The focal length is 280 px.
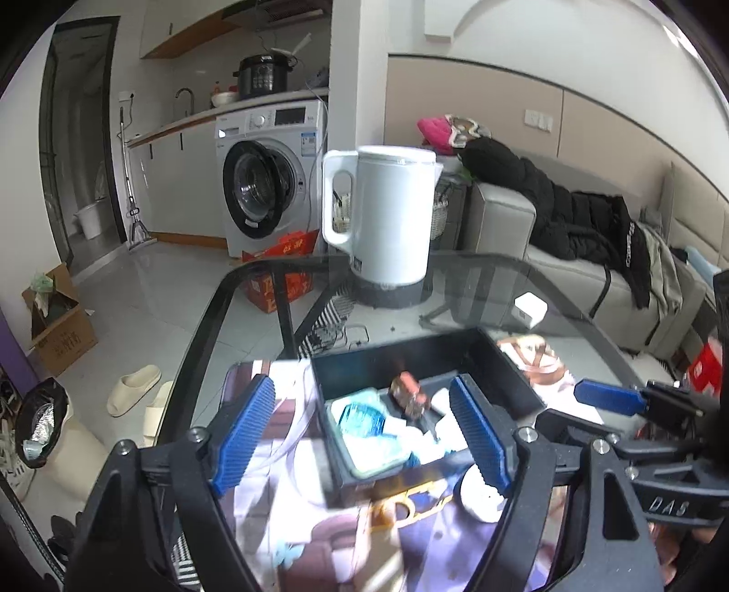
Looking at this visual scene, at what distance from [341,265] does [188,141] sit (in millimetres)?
1540

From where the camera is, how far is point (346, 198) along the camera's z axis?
1.041 m

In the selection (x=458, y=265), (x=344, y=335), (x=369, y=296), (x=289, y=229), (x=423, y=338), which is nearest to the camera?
(x=423, y=338)

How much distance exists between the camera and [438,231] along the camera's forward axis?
1.061 meters

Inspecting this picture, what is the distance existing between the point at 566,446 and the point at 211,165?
1780 mm

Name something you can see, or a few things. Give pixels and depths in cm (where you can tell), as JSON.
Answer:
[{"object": "glass bench", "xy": [478, 282]}, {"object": "black box", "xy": [410, 360], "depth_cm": 27.0}, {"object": "white kettle", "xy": [387, 214], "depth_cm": 42.2}, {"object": "printed mat", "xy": [292, 523], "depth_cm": 16.9}, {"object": "blue pack", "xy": [365, 419], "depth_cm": 23.0}, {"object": "white charger", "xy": [530, 309], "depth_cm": 39.5}]

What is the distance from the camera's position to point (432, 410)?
0.875 ft

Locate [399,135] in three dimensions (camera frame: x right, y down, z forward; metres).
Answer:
(0.211, -0.965, 1.404)

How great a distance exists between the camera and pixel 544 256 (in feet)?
2.806

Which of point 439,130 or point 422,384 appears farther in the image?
point 439,130

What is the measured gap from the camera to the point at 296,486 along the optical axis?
0.649ft

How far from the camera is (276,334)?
378 millimetres

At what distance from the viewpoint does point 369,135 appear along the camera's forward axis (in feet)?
3.877

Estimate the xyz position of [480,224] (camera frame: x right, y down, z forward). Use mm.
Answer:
(397, -267, 866)

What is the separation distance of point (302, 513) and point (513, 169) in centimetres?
119.2

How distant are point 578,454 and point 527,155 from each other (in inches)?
66.19

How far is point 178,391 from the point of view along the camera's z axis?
0.885 ft

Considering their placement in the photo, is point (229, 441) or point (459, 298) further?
point (459, 298)
